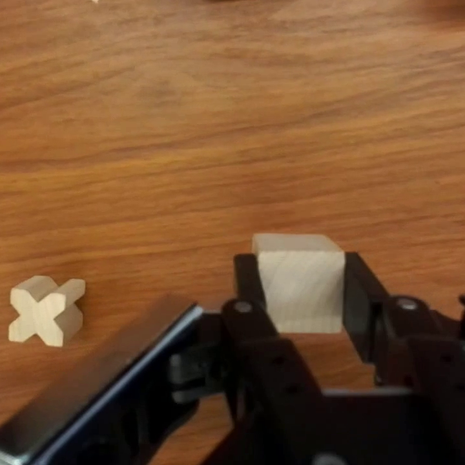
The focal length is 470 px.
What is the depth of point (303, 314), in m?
0.16
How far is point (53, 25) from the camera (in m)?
0.21
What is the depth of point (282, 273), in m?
0.16
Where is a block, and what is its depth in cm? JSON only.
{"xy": [301, 260], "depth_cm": 16.2}
